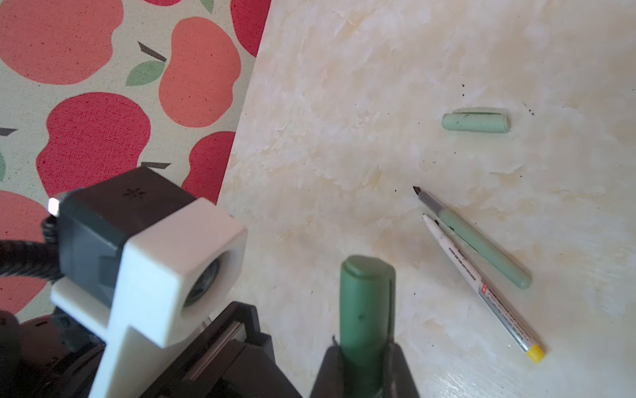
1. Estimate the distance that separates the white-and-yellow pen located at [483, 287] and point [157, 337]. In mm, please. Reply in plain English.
About 217 millimetres.
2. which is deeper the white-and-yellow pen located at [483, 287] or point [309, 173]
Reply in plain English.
Point [309, 173] is further away.
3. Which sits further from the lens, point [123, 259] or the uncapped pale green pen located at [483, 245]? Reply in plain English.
The uncapped pale green pen located at [483, 245].
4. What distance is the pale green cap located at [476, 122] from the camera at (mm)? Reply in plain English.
It's about 263 millimetres away.
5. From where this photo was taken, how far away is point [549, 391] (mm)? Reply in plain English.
Point [549, 391] sits about 211 millimetres away.
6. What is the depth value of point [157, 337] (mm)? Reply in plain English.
108 millimetres or so.
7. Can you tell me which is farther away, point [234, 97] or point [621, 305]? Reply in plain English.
It's point [234, 97].
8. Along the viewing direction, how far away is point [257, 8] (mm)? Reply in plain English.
Somewhere near 682 millimetres.
